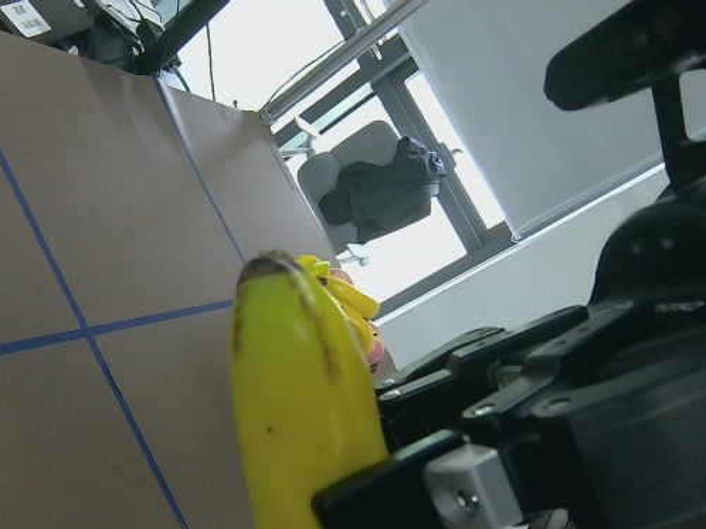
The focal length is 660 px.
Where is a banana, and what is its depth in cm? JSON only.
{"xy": [301, 379], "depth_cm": 15.2}
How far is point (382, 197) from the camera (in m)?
2.510
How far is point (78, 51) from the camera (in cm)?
108.4
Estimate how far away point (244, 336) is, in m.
0.159
